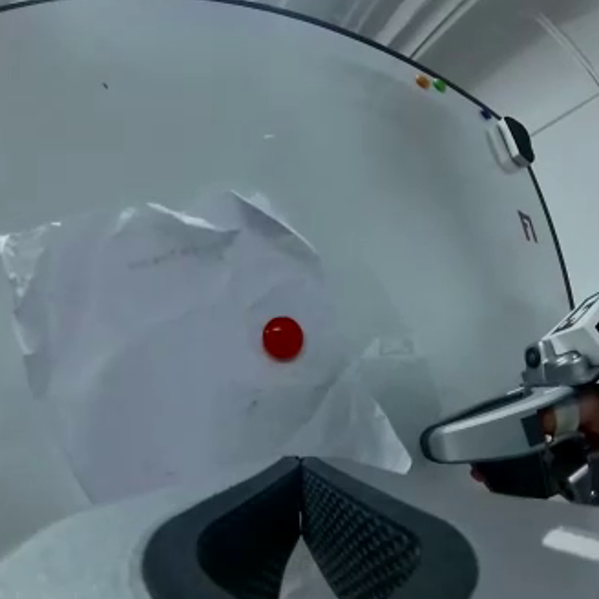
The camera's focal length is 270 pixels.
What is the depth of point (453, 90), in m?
0.419
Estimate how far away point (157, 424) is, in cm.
16.0
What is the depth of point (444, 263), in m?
0.287
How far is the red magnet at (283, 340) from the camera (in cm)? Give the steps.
Real span ≈ 3.4 cm
Endpoints: (283, 316), (283, 362)
Span in pixels = 362 - 316 = 46 px
Depth = focal length * real span / span in pixels = 270 * 3.4 / 46 = 20.0 cm
